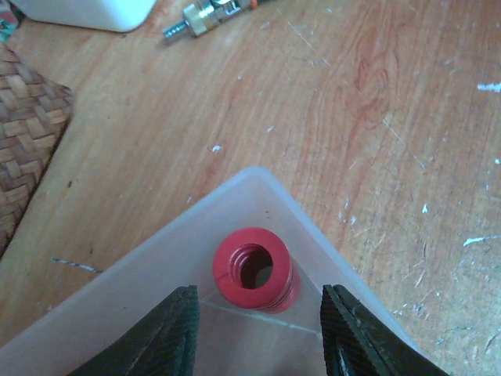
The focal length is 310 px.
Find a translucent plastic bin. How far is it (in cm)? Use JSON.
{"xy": [244, 342], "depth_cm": 15.2}
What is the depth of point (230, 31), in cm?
23.7
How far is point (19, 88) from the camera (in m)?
0.182
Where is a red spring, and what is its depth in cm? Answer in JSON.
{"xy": [240, 266], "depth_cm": 11.9}
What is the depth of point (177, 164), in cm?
20.1
